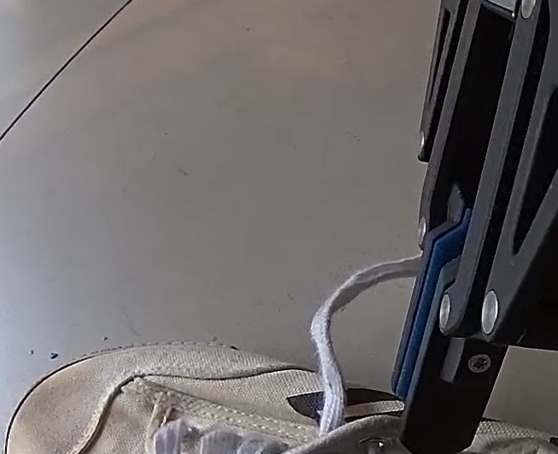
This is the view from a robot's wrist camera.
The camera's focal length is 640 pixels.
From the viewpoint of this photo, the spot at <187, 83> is 38.9 centimetres away.
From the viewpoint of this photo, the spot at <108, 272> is 31.0 centimetres away.
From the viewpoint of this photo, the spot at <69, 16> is 55.4 centimetres away.
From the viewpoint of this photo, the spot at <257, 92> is 35.5 centimetres away.
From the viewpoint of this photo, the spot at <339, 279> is 25.4 centimetres away.
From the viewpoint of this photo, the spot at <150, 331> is 27.6 centimetres away.
